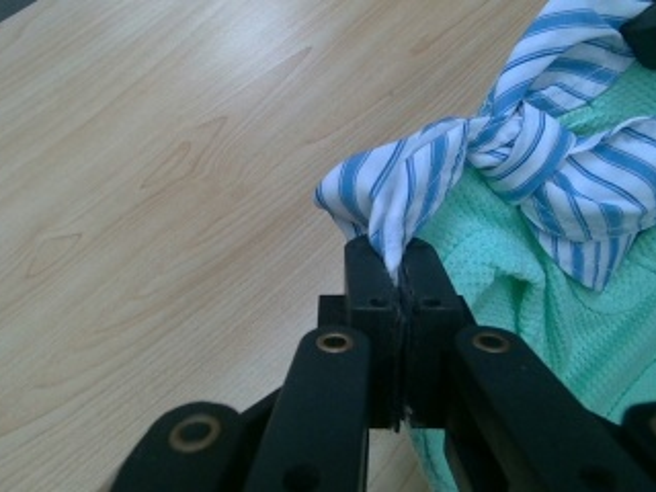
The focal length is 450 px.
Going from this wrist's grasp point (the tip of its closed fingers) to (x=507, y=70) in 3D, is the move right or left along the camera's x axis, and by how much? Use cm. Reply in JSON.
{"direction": "right", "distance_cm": 3.0}

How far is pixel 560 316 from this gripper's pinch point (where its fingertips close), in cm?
6.2

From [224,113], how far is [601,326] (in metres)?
0.214

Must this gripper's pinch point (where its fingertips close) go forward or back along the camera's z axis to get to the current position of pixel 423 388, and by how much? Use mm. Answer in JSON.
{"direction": "back", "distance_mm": 36}

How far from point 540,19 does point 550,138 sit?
33mm

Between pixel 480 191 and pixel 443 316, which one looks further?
pixel 480 191

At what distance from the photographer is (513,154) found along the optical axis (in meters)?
0.099

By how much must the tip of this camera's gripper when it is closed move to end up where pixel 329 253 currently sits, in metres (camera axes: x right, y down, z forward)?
(-0.012, -0.004, 0.100)

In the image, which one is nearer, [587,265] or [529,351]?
[529,351]

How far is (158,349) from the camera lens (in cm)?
19.8

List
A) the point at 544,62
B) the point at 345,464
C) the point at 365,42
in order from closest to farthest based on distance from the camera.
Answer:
the point at 345,464 < the point at 544,62 < the point at 365,42

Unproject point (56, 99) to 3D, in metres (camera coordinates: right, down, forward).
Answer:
(-0.165, -0.089, 0.272)

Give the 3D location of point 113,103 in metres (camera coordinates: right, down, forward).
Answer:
(-0.128, -0.085, 0.267)

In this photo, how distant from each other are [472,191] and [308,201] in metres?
0.124

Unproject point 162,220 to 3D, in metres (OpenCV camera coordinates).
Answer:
(-0.084, -0.013, 0.228)

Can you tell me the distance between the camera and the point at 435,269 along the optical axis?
8.7 cm

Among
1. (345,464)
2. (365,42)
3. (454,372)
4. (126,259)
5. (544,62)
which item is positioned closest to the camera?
(345,464)

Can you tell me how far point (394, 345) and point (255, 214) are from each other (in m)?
0.157

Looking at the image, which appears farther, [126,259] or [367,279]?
[126,259]

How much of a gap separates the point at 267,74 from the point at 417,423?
238 millimetres

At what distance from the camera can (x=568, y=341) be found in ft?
0.465

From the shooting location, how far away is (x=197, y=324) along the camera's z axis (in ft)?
0.663

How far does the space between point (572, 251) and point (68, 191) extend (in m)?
0.241

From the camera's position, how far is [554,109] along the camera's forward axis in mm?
117

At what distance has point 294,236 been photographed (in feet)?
0.716

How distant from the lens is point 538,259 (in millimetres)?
125

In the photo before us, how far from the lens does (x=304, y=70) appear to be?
0.267 metres
